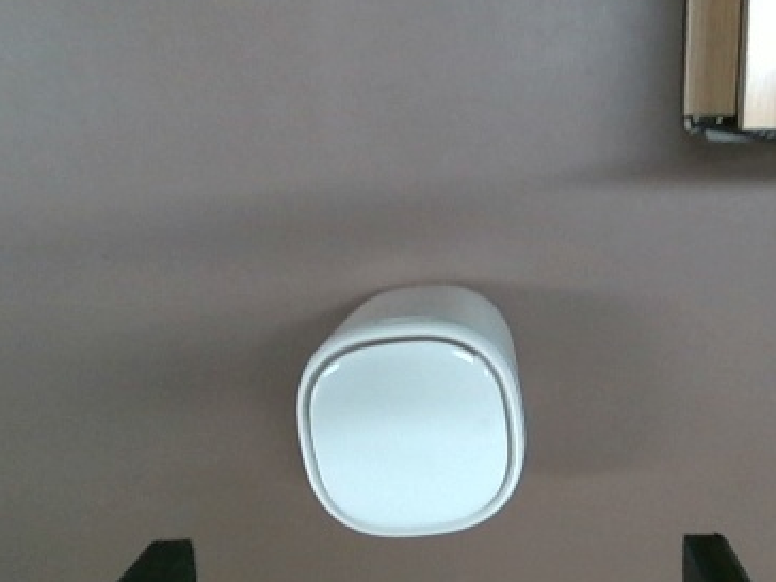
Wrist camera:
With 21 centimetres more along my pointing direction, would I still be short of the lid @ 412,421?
yes
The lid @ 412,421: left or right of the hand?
left
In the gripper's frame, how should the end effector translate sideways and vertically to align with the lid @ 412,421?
4.3 centimetres left, then 9.0 centimetres down
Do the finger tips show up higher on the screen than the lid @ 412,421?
no
